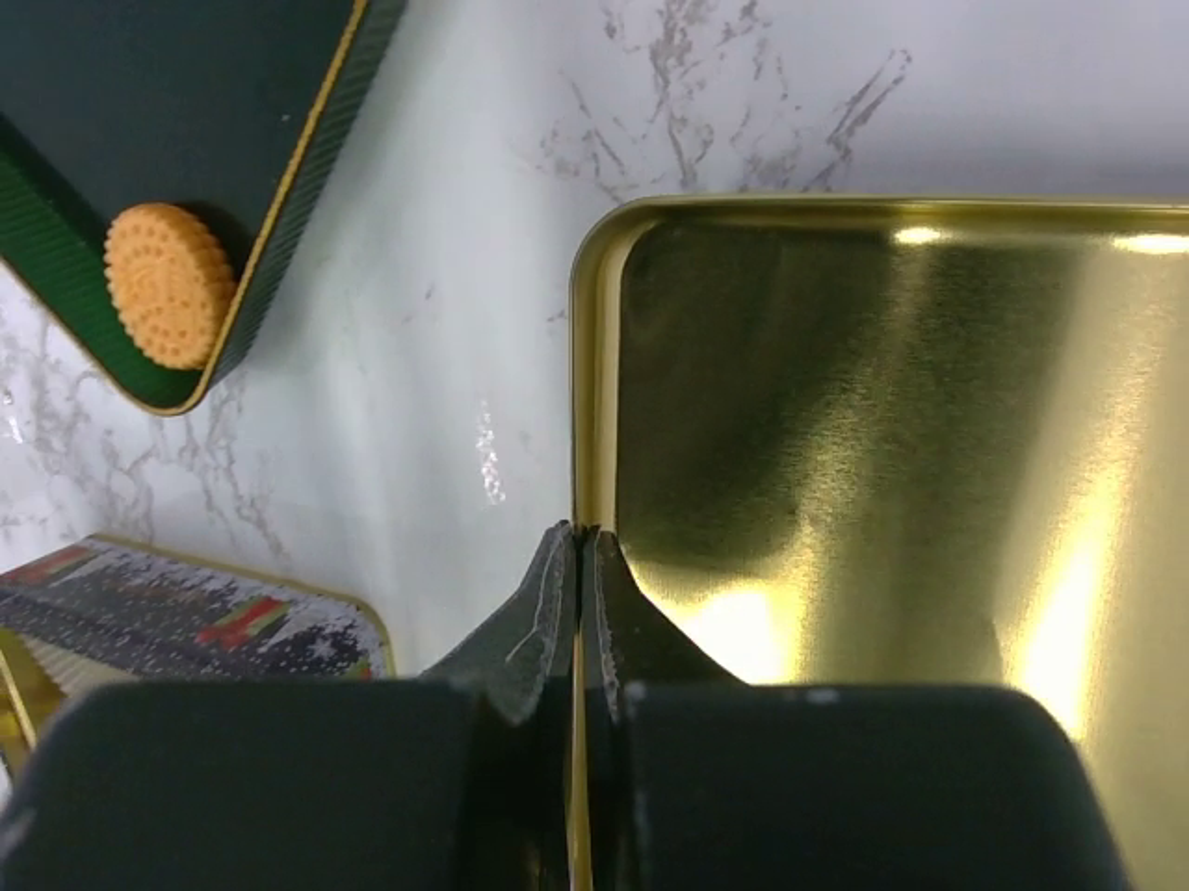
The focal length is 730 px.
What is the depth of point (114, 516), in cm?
29.5
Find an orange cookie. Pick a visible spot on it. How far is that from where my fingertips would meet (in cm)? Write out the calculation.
Where the fingertips would meet: pixel (581, 548), depth ≈ 14.9 cm
Orange cookie: pixel (171, 283), depth ≈ 20.8 cm
Forward = object depth − fingertip depth = 20.8 − 14.9 = 5.9 cm
Right of the fingertips ≈ -11.9 cm
Down from the fingertips ≈ -6.8 cm
Total distance = √(forward² + right² + down²) = √(5.9² + (-11.9)² + (-6.8)²) = 14.9 cm
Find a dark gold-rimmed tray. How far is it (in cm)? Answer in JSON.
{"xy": [881, 427], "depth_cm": 14.3}
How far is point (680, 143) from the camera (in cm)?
14.8
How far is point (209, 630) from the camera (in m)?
0.229
